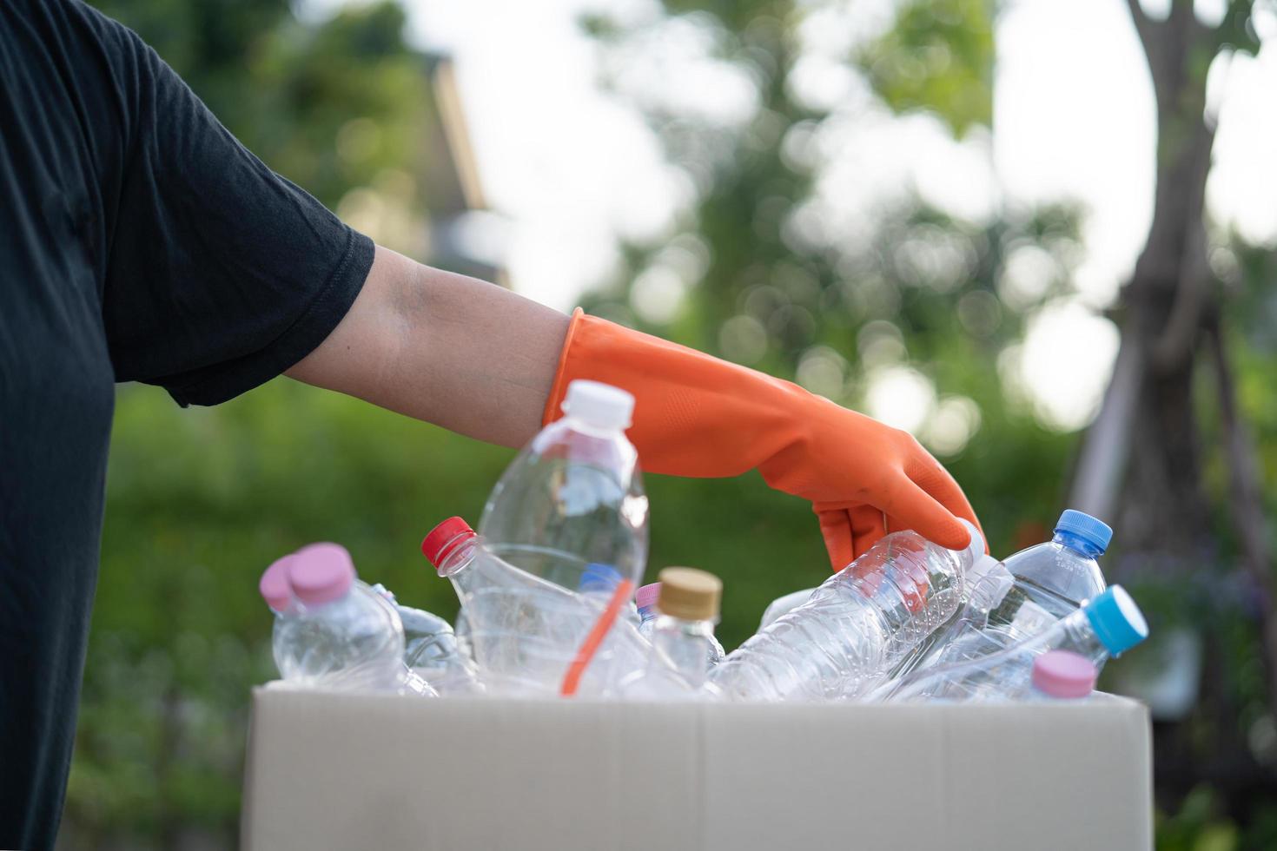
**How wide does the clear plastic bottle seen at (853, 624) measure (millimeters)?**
59 mm

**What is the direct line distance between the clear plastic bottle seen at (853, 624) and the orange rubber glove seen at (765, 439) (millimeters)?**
115 mm

